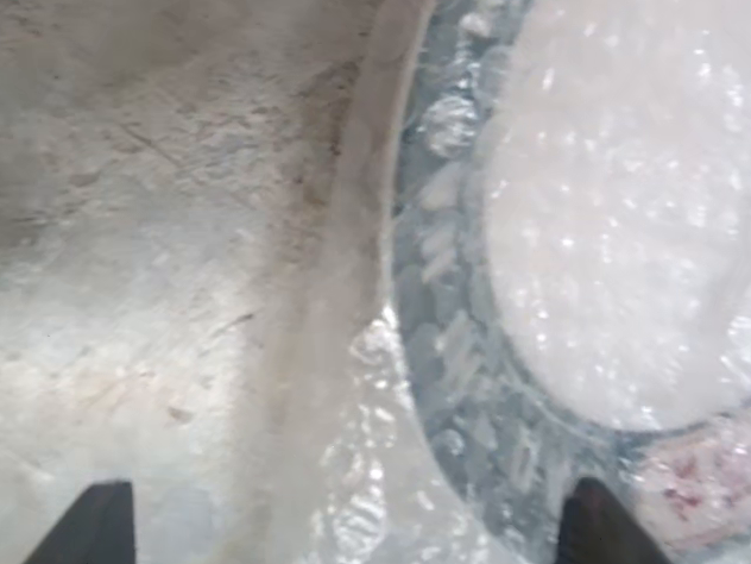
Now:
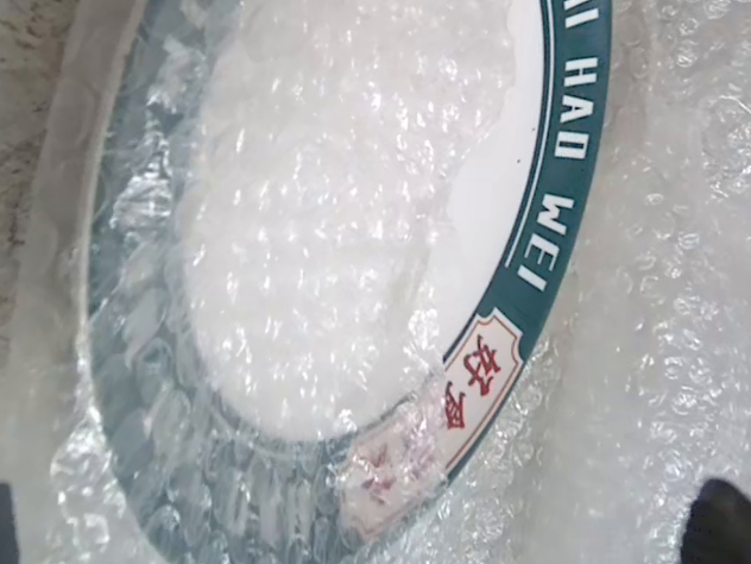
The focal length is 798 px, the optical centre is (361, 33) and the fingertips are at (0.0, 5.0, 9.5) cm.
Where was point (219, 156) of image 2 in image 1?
[526, 89]
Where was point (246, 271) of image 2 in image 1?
[546, 222]
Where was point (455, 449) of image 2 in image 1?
out of view
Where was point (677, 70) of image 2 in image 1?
out of view
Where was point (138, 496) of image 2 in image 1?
[425, 408]
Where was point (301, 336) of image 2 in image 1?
[601, 309]
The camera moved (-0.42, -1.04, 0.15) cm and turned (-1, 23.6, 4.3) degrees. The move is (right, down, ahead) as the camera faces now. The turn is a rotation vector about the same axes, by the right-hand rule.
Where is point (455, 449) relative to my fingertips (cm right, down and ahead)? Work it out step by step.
In image 1: out of view, so can't triangulate
Depth by eye: about 22.8 cm
Right of the camera: about 2.7 cm
Down from the camera: about 11.1 cm
From the fingertips = (right, down, depth) - fingertips = (2.7, 11.1, 22.8) - (0.0, 5.0, 9.5) = (2.7, 6.1, 13.3) cm
Is that point where the fingertips would close? no
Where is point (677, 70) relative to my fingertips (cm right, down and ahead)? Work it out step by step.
In image 1: out of view, so can't triangulate
Depth by eye: about 28.4 cm
Right of the camera = (x - centre x) * depth / focal length = (677 - 361) * 28.4 / 798 = 11.2 cm
Down from the camera = (y - centre y) * depth / focal length = (70 - 33) * 28.4 / 798 = 1.3 cm
From the fingertips = (right, down, depth) - fingertips = (11.2, 1.3, 28.4) - (0.0, 5.0, 9.5) = (11.2, -3.7, 18.9) cm
Is that point where the fingertips would close? no
